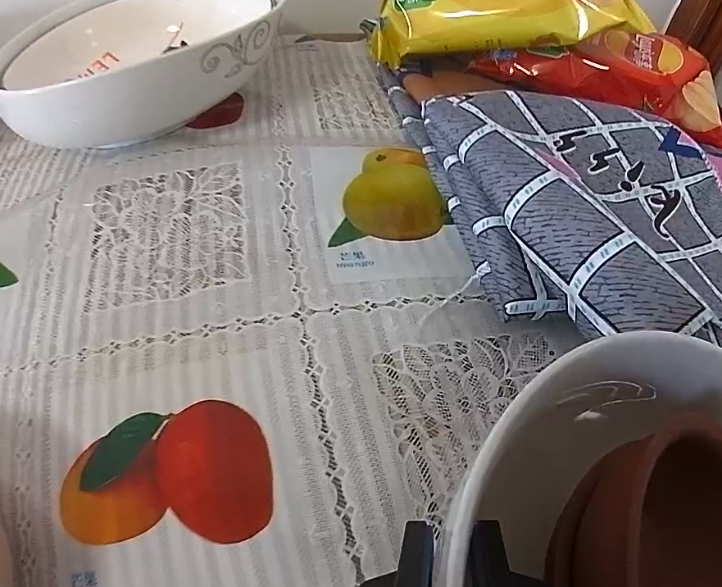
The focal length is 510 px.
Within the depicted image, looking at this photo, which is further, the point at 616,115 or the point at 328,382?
the point at 616,115

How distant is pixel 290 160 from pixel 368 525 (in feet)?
0.612

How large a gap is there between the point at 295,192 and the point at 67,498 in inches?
6.73

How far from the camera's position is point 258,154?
0.261 metres

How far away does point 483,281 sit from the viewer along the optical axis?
0.221 metres

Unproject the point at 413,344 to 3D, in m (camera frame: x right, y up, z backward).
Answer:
(0.021, -0.021, -0.201)

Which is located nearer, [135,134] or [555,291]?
[555,291]

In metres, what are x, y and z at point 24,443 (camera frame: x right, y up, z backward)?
(-0.135, -0.048, -0.161)

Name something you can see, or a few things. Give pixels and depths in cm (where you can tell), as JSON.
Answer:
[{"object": "folded grey checked cloth", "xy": [623, 232], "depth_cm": 17.1}, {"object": "fruit-print lace cover", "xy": [172, 330]}, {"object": "large white patterned bowl", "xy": [131, 60]}]

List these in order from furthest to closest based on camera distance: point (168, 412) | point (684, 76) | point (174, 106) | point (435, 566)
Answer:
point (684, 76), point (174, 106), point (168, 412), point (435, 566)

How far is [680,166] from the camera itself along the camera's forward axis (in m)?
0.249

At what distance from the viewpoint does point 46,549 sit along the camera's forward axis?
0.138 m

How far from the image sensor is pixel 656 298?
0.152m

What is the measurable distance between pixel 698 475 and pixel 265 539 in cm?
13.2

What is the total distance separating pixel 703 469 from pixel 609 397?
0.102 feet

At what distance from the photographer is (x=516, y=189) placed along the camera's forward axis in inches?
7.78

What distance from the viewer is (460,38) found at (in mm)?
301

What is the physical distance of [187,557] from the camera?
14.3cm
